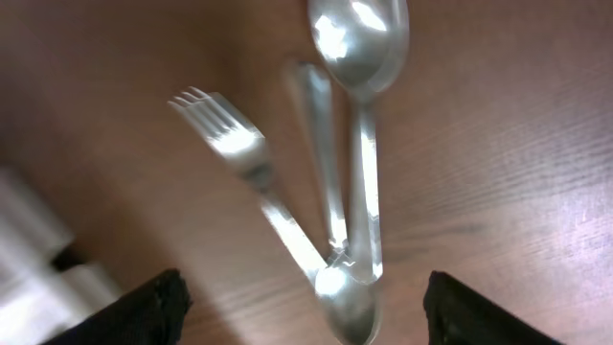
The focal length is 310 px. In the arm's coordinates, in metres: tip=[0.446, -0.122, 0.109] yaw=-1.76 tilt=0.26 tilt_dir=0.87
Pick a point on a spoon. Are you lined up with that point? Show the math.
Spoon: pixel (358, 27)
Where the gripper would land: (344, 176)
Offset right in the image ≈ 0.005 m
Offset up in the image ≈ 0.085 m
Image right, in the arm's axes = (cos(yaw), sin(yaw)) = (cos(-1.76), sin(-1.76)) = (-0.188, -0.982)
Image up, in the arm's axes = (-sin(yaw), cos(yaw)) = (0.982, -0.188)
Move = offset right × image right + offset up × image up = 0.005 × (-0.188, -0.982) + 0.085 × (0.982, -0.188) = (0.083, -0.021) m
Target = tip + move = (0.446, -0.122) + (0.083, -0.021) = (0.529, -0.143) m
Length of the move = √(0.083² + (-0.021)²) = 0.086 m
Lined up (within 0.02 m)? 0.086 ≥ 0.02, so no
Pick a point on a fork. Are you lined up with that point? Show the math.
Fork: pixel (231, 134)
Where the gripper would land: (344, 176)
Offset right in the image ≈ -0.075 m
Offset up in the image ≈ 0.023 m
Image right, in the arm's axes = (cos(yaw), sin(yaw)) = (cos(-1.76), sin(-1.76)) = (-0.188, -0.982)
Image up, in the arm's axes = (-sin(yaw), cos(yaw)) = (0.982, -0.188)
Move = offset right × image right + offset up × image up = -0.075 × (-0.188, -0.982) + 0.023 × (0.982, -0.188) = (0.037, 0.069) m
Target = tip + move = (0.446, -0.122) + (0.037, 0.069) = (0.483, -0.053) m
Length of the move = √(0.037² + 0.069²) = 0.078 m
Lined up (within 0.02 m)? 0.078 ≥ 0.02, so no
